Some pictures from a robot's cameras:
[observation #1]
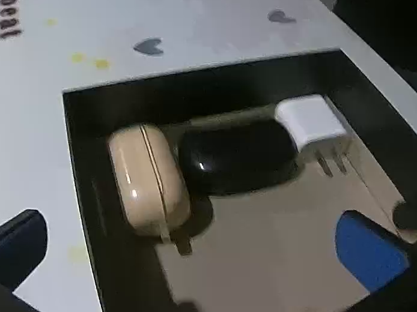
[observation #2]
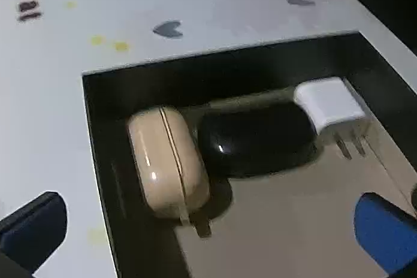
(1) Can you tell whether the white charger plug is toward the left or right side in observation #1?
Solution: right
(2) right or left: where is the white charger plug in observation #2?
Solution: right
